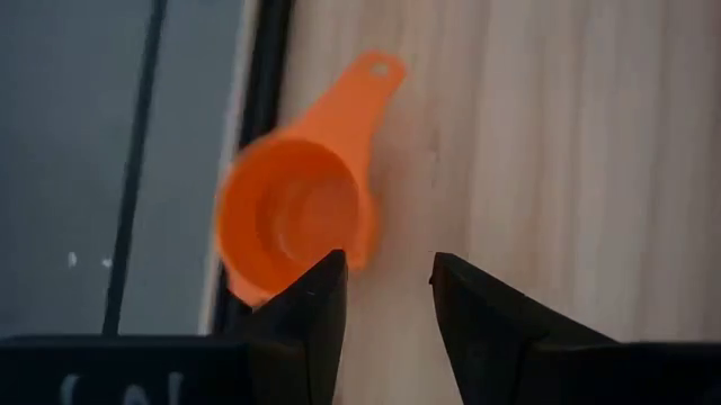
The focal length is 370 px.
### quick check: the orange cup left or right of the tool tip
left

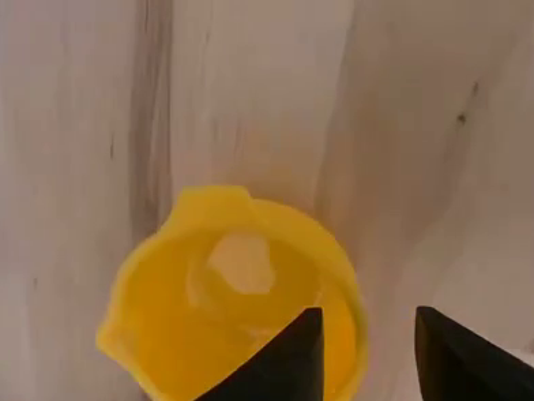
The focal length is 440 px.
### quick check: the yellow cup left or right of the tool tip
left

